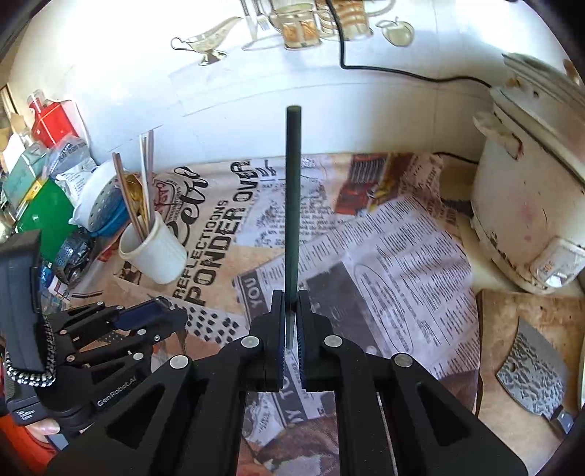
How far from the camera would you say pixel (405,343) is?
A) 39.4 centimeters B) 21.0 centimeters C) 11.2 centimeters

B

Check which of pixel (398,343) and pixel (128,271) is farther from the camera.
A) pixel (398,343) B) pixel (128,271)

B

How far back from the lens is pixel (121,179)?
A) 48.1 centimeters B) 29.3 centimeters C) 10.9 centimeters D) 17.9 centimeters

B

